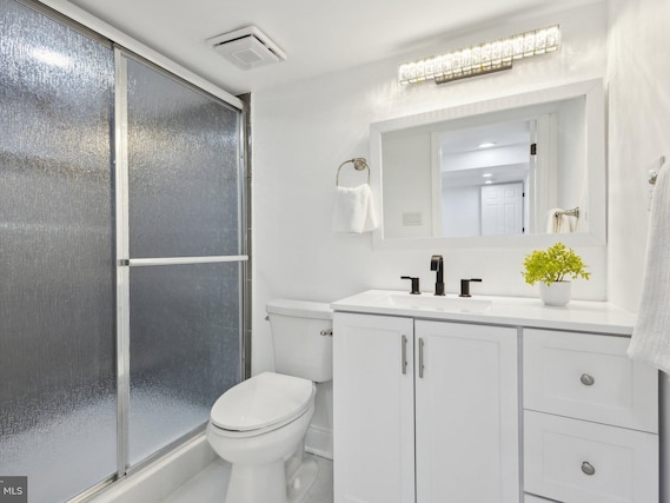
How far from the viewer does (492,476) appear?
3.92 feet

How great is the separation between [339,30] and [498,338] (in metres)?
1.48

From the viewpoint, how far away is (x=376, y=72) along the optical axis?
1888 mm

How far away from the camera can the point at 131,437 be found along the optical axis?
153 cm

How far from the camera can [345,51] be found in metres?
1.80

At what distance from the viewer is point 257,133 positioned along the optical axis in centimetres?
222

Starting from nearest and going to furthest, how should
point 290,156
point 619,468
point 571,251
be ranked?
point 619,468 → point 571,251 → point 290,156

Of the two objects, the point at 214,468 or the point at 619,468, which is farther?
the point at 214,468

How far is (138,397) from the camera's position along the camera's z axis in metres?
1.57

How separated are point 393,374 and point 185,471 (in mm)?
1245

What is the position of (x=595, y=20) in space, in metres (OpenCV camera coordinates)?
(1.08, -0.96, 1.49)

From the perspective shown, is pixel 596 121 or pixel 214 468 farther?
pixel 214 468

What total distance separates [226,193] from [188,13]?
93cm

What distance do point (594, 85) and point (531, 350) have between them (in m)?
1.12

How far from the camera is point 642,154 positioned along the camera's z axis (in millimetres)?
1156

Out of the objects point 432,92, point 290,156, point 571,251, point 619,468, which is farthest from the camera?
point 290,156

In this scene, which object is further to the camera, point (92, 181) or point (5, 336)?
point (92, 181)

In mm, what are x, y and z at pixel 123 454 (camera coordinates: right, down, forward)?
(-919, 877, 1484)

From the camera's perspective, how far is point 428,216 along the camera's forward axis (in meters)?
1.76

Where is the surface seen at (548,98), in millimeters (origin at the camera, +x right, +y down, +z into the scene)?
(909, -654, 1533)

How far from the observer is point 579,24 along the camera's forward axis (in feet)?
4.97

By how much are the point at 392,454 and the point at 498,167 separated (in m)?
1.29

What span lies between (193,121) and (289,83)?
24.5 inches
